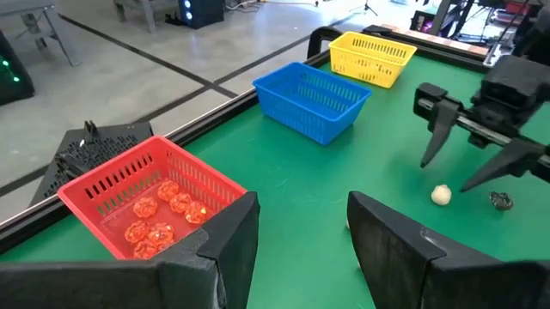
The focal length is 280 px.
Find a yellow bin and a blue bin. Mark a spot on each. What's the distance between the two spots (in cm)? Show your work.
Yellow bin: pixel (369, 58), depth ≈ 53.4 cm
Blue bin: pixel (310, 99), depth ≈ 50.7 cm
Difference in the image plane ≈ 14.6 cm
Depth difference = 53.4 − 50.7 = 2.7 cm
Distance = √(difference in the image plane² + depth difference²) = √(14.6² + 2.7²) = 14.8 cm
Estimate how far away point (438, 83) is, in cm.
58.1
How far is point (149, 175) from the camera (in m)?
0.327
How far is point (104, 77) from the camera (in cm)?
196.9
